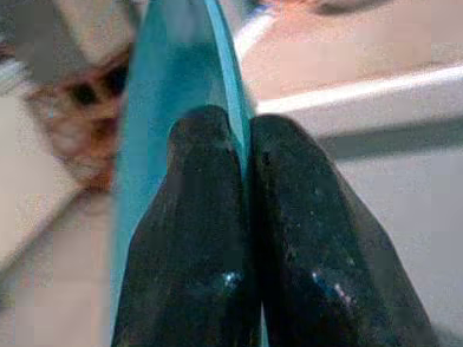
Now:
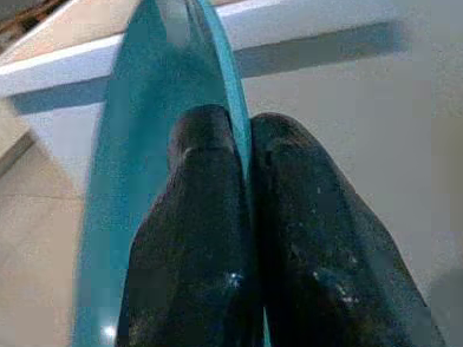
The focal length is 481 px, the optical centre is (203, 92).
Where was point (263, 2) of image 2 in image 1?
out of view
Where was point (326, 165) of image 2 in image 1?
on the gripper
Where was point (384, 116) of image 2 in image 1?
out of view
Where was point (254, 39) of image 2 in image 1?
out of view
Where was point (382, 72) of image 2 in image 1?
out of view
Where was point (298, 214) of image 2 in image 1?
on the gripper
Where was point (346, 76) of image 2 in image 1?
out of view
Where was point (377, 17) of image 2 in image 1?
out of view
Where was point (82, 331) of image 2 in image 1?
out of view
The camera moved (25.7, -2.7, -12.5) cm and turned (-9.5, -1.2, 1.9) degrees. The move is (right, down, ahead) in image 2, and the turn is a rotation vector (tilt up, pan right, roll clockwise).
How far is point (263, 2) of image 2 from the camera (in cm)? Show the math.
In image 1: out of view, so can't triangulate
Depth by eye: about 34.8 cm
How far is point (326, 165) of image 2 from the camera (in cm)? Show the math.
In image 1: it moves with the camera, so can't triangulate
Depth by eye: about 7.3 cm
